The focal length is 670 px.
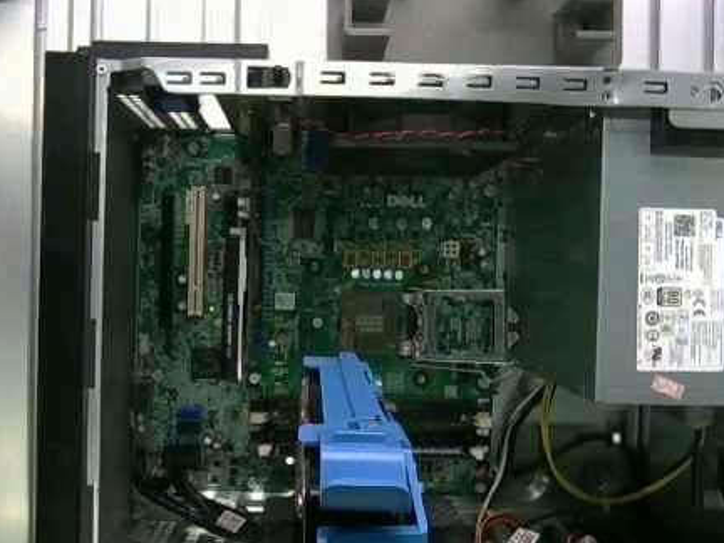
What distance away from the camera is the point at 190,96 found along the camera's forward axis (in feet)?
0.998

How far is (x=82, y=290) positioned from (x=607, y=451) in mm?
372

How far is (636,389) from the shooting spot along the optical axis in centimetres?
32.5

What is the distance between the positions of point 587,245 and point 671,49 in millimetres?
242

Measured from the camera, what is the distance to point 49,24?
0.455 metres

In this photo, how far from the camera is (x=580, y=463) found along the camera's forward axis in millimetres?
478

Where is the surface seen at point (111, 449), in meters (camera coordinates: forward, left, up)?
(0.337, 0.131, -0.093)

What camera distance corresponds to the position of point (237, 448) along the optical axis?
1.464 feet

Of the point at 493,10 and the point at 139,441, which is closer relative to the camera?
the point at 139,441

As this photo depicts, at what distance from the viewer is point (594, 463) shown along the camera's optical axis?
1.569 feet

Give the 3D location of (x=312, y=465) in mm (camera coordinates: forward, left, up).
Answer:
(146, 11, -43)

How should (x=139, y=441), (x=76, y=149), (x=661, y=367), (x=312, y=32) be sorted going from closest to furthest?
1. (x=76, y=149)
2. (x=661, y=367)
3. (x=139, y=441)
4. (x=312, y=32)

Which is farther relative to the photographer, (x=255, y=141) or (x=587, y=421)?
(x=587, y=421)

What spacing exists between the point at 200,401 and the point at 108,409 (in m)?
0.128

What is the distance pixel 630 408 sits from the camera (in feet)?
1.581

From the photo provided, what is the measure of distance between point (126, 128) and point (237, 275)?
10.5cm

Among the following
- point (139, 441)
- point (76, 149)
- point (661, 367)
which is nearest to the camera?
point (76, 149)

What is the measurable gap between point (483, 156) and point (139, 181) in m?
0.231

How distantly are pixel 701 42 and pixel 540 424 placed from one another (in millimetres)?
298

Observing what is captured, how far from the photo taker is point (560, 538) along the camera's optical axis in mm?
426

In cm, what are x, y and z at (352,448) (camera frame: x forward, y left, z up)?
(13.9, 0.2, -3.7)

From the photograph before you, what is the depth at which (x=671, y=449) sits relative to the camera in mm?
438
